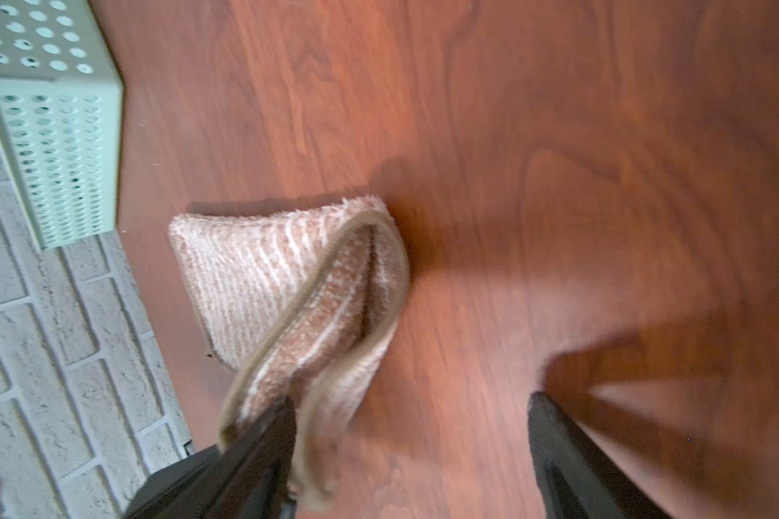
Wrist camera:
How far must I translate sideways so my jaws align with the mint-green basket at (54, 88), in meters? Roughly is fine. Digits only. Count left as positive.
0.30

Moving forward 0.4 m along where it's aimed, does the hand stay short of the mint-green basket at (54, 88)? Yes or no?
No

